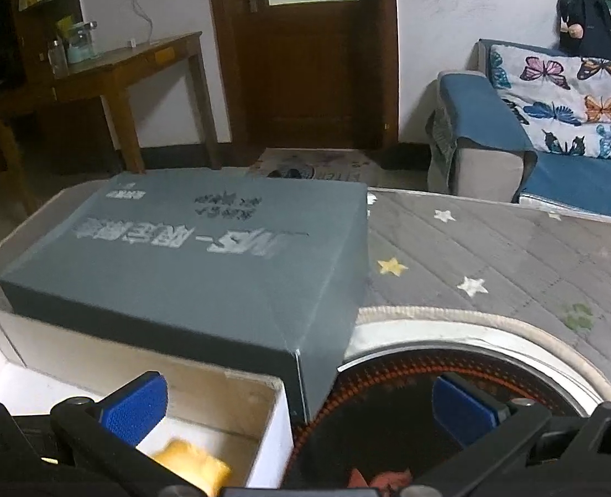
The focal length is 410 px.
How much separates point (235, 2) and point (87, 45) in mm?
779

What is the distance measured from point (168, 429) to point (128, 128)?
1.36 meters

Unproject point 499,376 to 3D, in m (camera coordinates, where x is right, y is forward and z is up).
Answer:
(0.135, 0.253, -0.087)

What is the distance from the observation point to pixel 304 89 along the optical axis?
2083 mm

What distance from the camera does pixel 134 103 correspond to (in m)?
2.11

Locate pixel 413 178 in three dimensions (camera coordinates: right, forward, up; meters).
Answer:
(0.511, 1.891, 0.335)

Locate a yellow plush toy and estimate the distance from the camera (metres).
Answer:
[192, 464], 0.166 metres

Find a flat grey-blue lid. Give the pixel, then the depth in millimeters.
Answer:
(200, 264), 261 millimeters

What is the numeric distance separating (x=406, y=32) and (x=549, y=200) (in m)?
1.05

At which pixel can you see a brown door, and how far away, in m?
(299, 15), 1.880 m

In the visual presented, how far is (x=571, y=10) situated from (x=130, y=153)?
191.5 cm

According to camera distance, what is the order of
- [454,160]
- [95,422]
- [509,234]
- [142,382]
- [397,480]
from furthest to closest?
1. [454,160]
2. [509,234]
3. [397,480]
4. [142,382]
5. [95,422]

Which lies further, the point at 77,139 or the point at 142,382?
the point at 77,139

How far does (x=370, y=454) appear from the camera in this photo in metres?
0.22

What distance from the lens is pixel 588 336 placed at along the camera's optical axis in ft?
0.87

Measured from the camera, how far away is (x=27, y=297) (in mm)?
258

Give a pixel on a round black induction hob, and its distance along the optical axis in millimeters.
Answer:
[410,425], 232 millimeters

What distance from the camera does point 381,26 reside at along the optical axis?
162.8 cm

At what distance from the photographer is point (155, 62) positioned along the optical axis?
146.2cm

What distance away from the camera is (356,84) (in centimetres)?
201.3

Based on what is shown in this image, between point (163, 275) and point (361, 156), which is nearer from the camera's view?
point (163, 275)
